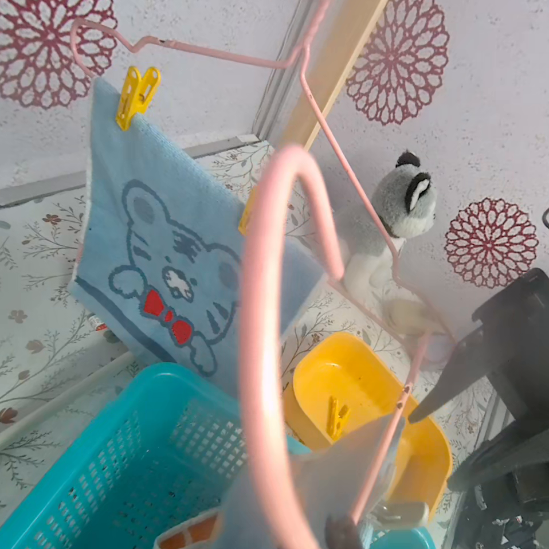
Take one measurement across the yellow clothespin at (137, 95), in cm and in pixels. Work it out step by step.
Real size ≈ 4.5 cm
Opposite edges: (127, 129), (143, 76)
Size in the image = √((143 - 127)² + (129 - 76)²) = 55 px
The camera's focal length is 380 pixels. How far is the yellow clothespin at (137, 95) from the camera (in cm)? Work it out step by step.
Depth = focal length · real size / size in the image = 380 · 4.5 / 55 = 31.1 cm
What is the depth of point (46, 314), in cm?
43.5
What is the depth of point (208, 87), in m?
0.678
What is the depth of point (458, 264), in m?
0.808
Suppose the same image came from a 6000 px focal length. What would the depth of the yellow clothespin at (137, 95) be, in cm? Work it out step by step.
Depth = focal length · real size / size in the image = 6000 · 4.5 / 55 = 490.9 cm
